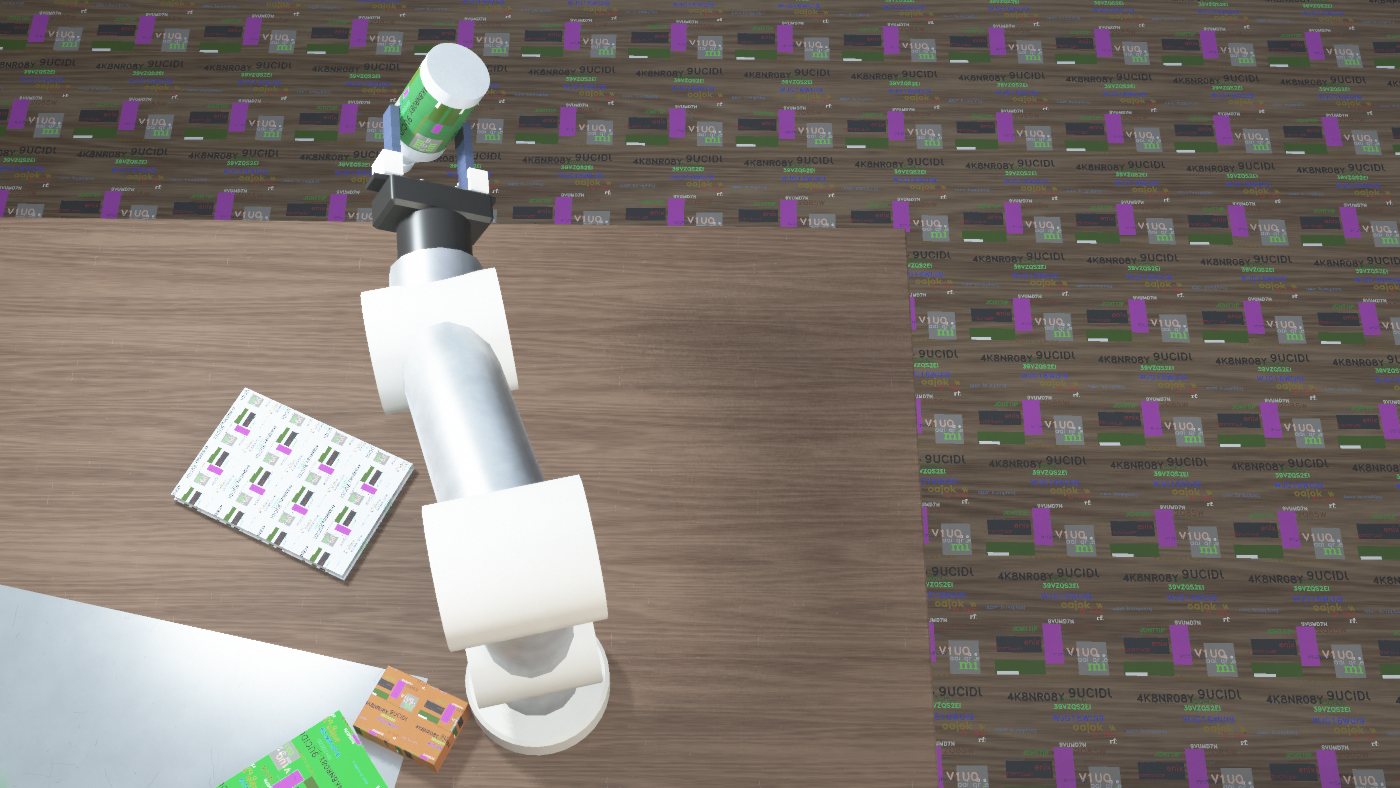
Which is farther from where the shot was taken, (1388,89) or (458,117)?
(1388,89)

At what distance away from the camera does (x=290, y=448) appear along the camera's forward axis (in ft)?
6.273

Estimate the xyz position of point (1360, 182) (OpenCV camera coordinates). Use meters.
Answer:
(1.202, -0.385, 3.260)

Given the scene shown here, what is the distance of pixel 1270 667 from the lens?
2.813 m

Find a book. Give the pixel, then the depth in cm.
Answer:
(293, 483), 189.2 cm

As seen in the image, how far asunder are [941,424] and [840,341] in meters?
1.046

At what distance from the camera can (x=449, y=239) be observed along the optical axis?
158.2cm

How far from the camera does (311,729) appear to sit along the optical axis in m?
1.768

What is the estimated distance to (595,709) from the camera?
69.19 inches

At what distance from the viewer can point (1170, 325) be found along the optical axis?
310.9 centimetres

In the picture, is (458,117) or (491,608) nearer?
(491,608)

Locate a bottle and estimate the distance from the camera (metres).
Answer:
[439,101], 1.614 metres

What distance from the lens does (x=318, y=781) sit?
1.744 meters

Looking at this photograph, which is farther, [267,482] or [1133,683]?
[1133,683]

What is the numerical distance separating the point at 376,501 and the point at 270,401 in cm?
17.2

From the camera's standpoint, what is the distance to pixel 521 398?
196.0cm

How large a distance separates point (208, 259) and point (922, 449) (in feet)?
4.430

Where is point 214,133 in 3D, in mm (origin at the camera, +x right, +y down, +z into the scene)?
(-888, -477, 3278)

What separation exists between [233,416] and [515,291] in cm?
33.9
